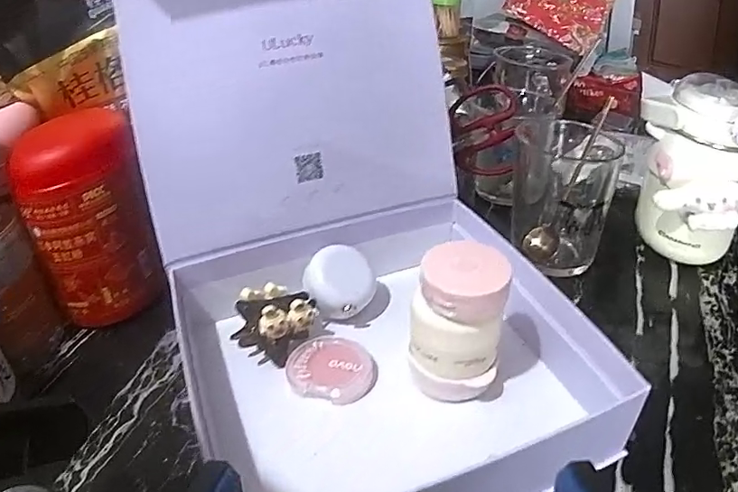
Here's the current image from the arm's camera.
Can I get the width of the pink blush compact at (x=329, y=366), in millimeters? 58
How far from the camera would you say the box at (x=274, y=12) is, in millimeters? 327
